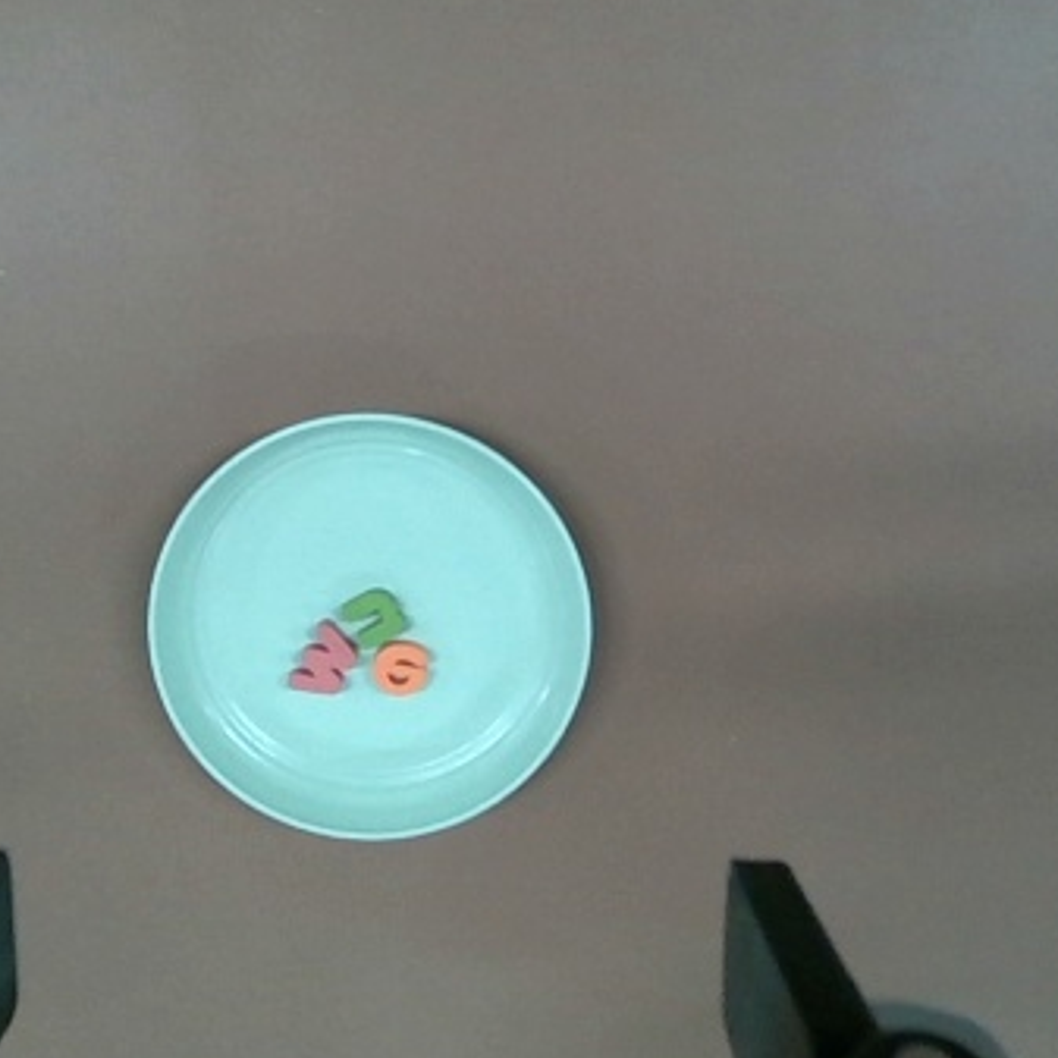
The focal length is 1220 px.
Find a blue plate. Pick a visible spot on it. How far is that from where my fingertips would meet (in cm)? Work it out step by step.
Where the fingertips would meet: at (379, 886), depth ≈ 16.4 cm
Blue plate: at (350, 503), depth ≈ 55.2 cm
Ahead = object depth - fingertip depth = 55.2 - 16.4 = 38.8 cm
Right of the fingertips ≈ -3.9 cm
Down from the fingertips ≈ -3.3 cm
Total distance = √(ahead² + right² + down²) = √(38.8² + (-3.9)² + (-3.3)²) = 39.1 cm
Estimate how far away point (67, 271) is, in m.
0.542
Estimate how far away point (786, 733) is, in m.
0.574
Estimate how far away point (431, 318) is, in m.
0.544
